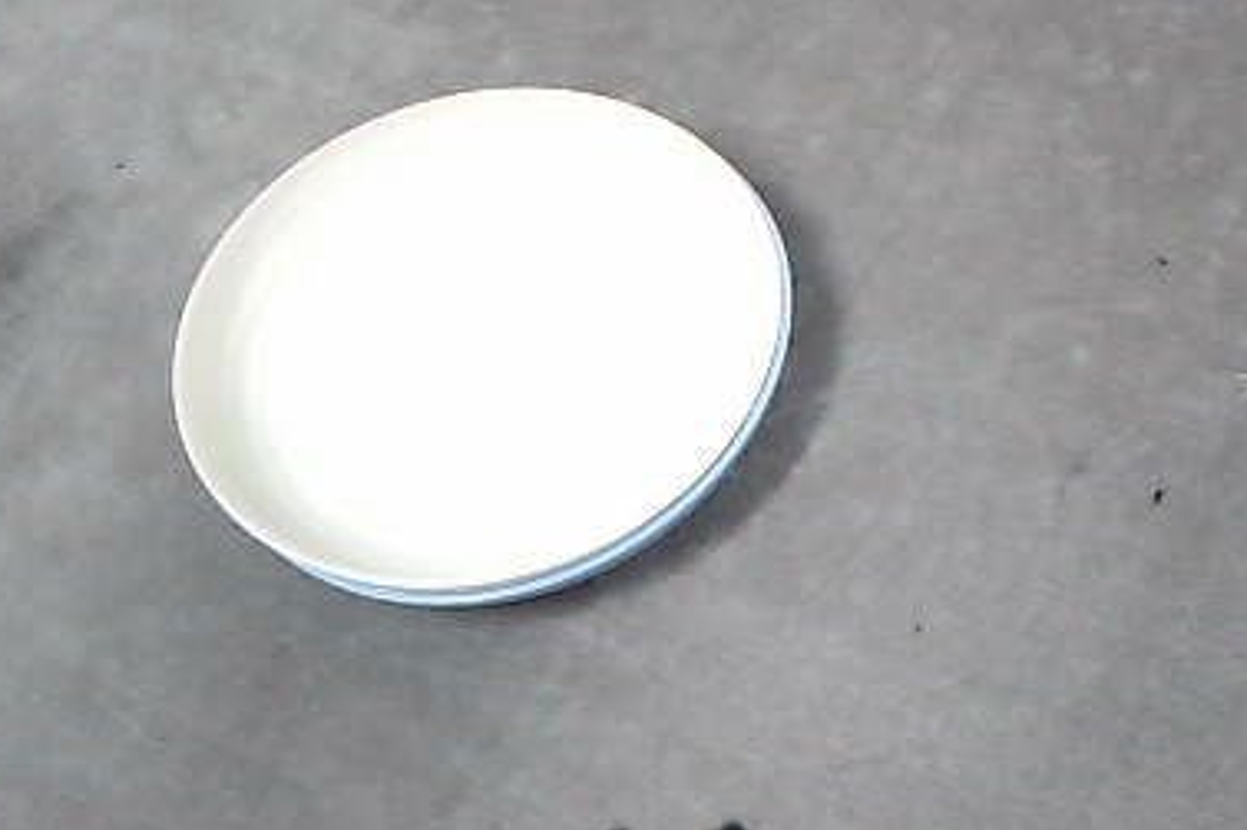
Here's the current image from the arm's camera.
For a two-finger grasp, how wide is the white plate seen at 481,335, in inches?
7.7 inches
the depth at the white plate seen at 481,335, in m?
0.510 metres
